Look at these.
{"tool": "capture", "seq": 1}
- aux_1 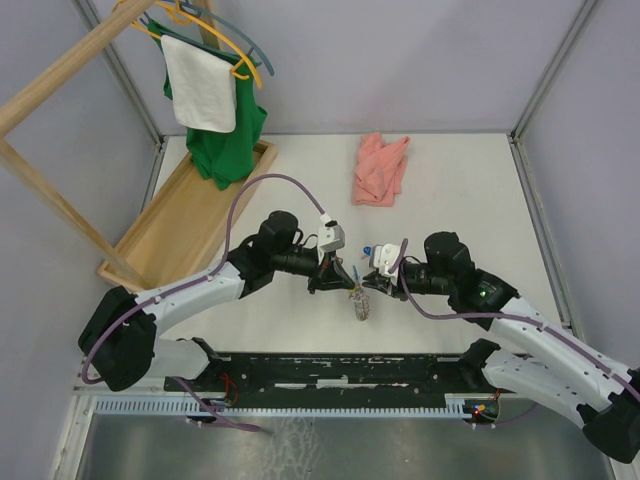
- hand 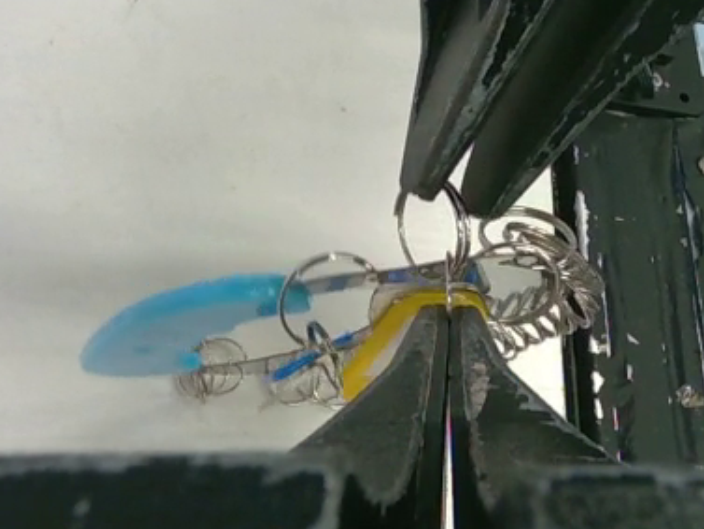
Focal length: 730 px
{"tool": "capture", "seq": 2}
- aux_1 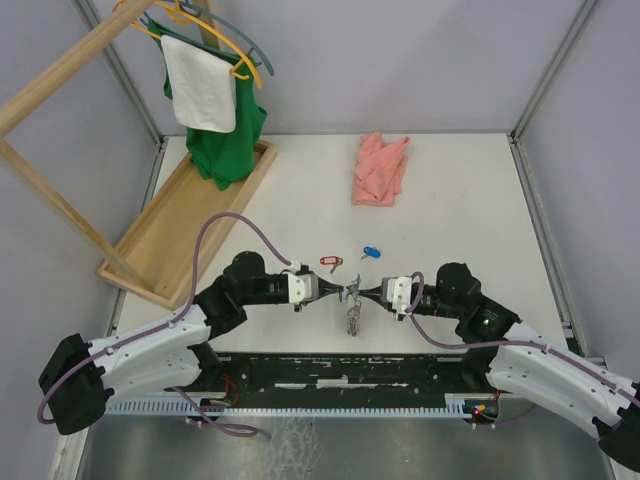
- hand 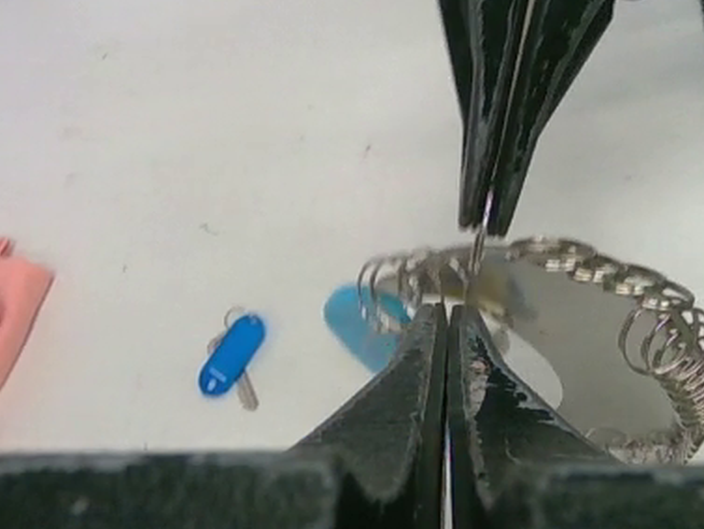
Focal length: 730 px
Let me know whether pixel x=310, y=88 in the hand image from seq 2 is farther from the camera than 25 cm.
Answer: yep
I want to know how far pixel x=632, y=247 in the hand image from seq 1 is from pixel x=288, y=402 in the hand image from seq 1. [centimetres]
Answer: 18.0
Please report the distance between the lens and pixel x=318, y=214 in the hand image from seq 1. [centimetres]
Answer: 32.7
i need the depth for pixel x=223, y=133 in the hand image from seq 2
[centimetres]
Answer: 50.7
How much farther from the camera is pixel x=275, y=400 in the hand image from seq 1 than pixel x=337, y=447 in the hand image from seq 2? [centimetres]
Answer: 21.7
